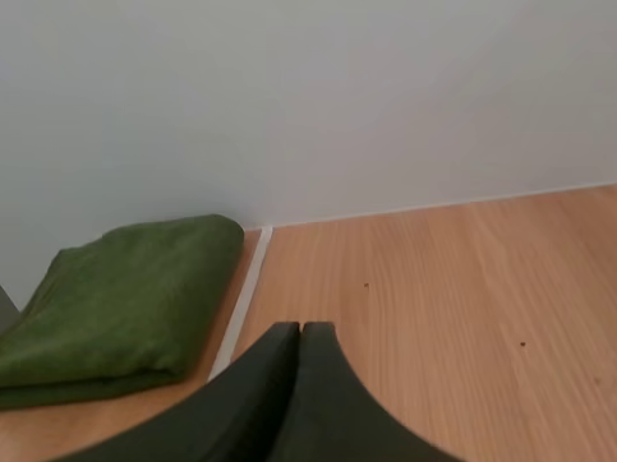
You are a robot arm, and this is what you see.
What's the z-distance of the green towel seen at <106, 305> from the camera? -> Around 39.5 cm
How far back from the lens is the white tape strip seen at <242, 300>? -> Around 42.1 cm
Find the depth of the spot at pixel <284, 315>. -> Around 39.1 cm
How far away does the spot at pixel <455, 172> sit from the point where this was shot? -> Around 46.4 cm
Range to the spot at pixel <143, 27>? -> Around 42.4 cm
